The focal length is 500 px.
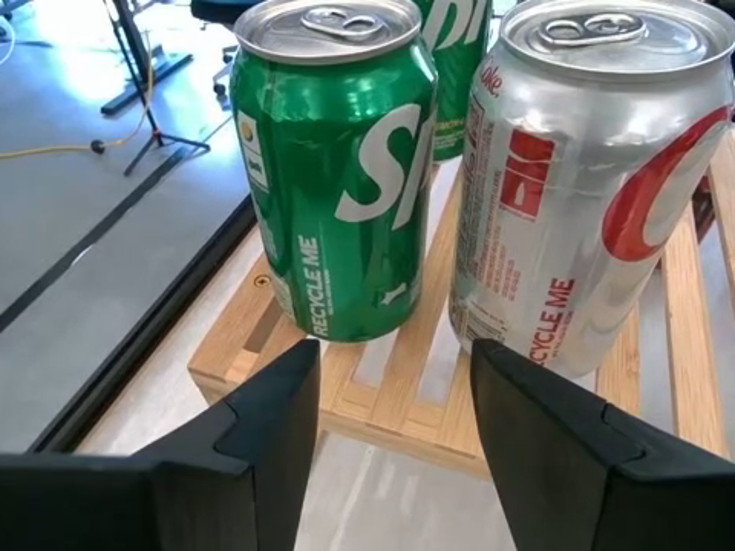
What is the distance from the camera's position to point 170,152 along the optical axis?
2309mm

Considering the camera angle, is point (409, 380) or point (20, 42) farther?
point (20, 42)

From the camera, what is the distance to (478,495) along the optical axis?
332 mm

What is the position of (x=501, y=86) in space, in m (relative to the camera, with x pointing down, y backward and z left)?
(-0.047, -0.125, -0.033)

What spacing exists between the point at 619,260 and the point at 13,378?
5.741 feet

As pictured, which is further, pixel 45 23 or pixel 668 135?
pixel 45 23

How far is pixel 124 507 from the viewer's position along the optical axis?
35 mm

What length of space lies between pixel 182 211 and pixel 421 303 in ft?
6.325

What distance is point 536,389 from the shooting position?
0.080 m

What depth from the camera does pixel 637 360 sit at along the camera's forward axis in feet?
0.669

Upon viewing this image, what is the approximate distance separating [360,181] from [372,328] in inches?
2.90

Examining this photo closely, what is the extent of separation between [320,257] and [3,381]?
1.692m

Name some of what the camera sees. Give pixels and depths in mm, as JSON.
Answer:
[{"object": "green can", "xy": [333, 169], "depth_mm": 143}, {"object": "silver can", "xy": [585, 182], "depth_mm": 124}]

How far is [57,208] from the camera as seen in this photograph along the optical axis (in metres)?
2.041

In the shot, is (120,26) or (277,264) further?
(120,26)

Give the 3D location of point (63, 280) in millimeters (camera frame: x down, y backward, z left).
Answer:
(20, -1723, 1103)

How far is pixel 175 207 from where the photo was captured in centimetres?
199.2

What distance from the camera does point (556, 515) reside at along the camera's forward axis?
72 millimetres
